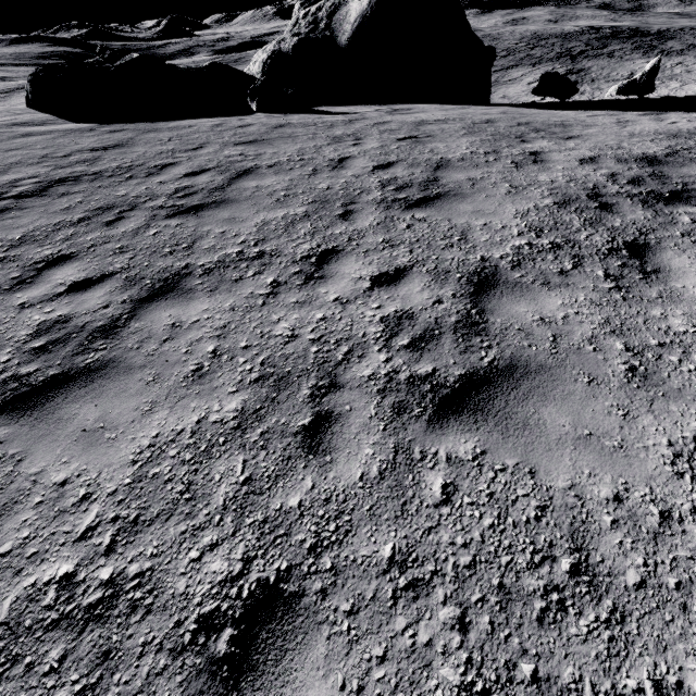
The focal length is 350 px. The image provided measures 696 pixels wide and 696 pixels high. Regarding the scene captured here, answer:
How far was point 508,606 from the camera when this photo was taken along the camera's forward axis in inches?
79.8

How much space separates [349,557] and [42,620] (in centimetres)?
191

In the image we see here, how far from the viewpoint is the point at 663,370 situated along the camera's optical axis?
314cm

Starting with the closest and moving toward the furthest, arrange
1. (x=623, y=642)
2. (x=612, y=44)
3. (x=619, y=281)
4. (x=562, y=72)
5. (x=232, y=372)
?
(x=623, y=642) → (x=232, y=372) → (x=619, y=281) → (x=562, y=72) → (x=612, y=44)

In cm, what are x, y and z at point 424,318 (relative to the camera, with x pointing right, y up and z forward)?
(85, 33, 385)

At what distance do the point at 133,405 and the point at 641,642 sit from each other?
399 cm

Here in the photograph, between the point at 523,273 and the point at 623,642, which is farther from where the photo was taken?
the point at 523,273

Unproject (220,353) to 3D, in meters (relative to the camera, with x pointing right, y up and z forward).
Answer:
(-1.34, -0.06, 3.66)

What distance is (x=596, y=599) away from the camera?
79.6 inches

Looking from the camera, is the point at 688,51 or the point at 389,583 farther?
the point at 688,51

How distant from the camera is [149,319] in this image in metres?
4.16

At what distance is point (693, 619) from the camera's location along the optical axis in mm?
1933

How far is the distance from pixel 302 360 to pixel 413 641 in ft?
7.64

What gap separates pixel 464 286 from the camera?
4215 millimetres

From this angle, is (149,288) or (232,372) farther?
(149,288)

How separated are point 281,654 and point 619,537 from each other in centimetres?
219

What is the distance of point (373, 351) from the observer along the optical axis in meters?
3.54

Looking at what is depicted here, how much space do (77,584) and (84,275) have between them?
13.8 ft

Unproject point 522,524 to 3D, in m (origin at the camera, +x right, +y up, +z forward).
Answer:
(1.17, -1.18, 2.33)

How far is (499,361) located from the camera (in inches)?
131

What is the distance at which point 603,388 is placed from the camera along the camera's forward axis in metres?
3.04

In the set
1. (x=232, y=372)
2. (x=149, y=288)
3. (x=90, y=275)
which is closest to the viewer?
(x=232, y=372)

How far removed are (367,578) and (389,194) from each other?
5967 mm
